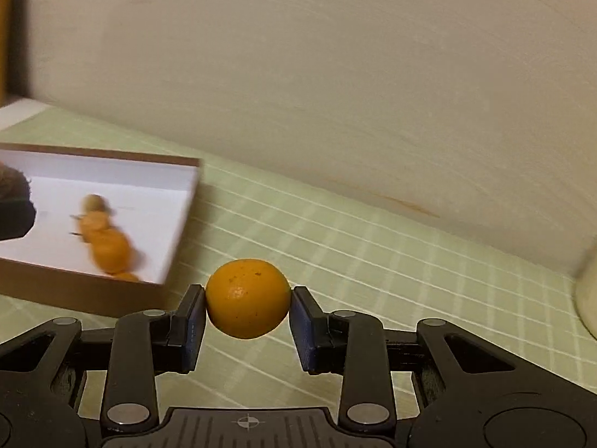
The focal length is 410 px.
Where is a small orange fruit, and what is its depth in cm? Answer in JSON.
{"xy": [247, 292], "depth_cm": 13.5}
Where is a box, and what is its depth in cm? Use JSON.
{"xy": [40, 267], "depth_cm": 29.2}
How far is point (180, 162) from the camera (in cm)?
47.4
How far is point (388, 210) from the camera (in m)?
0.52
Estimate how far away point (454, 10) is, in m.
0.37
